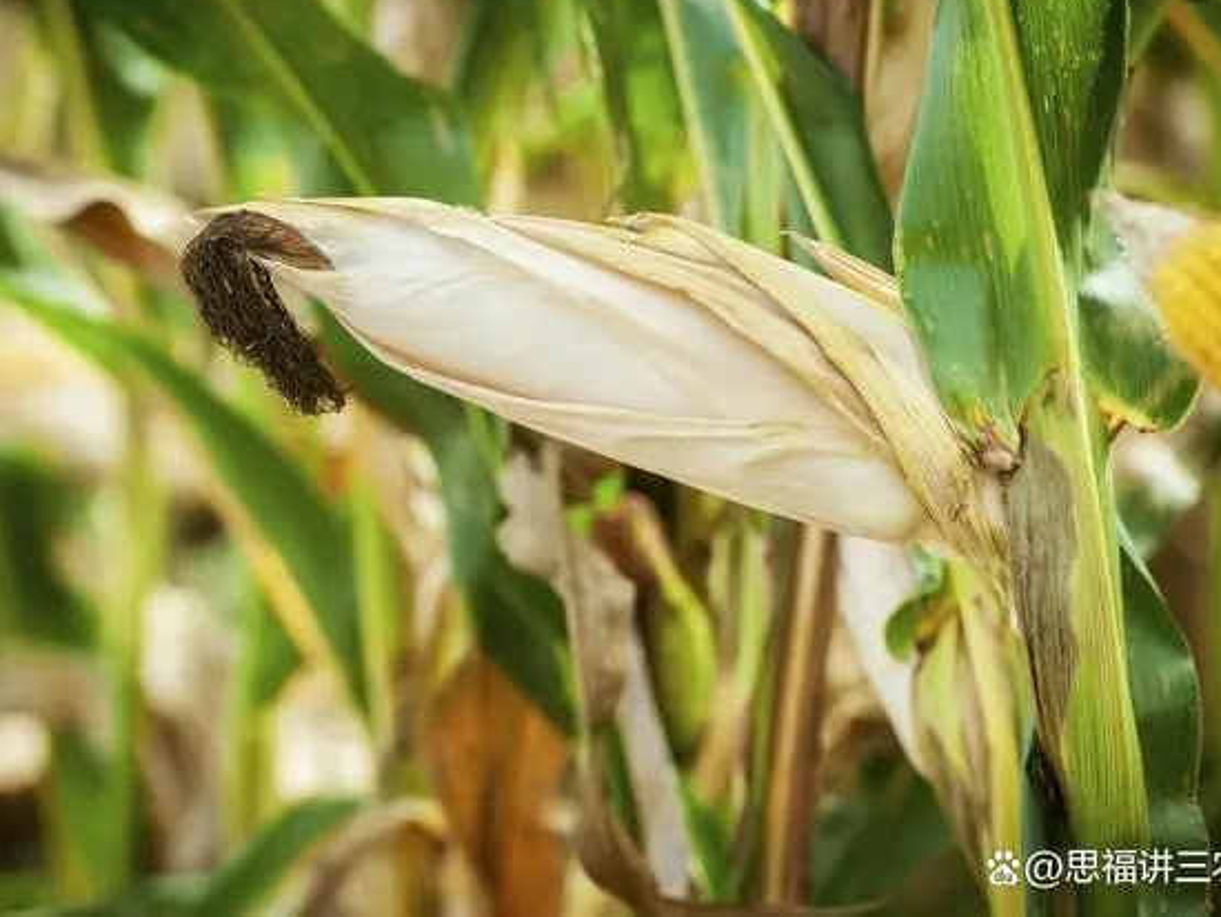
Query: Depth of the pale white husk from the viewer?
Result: Looks like 79.5cm.
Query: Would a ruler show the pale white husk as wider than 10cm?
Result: Nope
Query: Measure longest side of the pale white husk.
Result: I'd say 24.0cm.
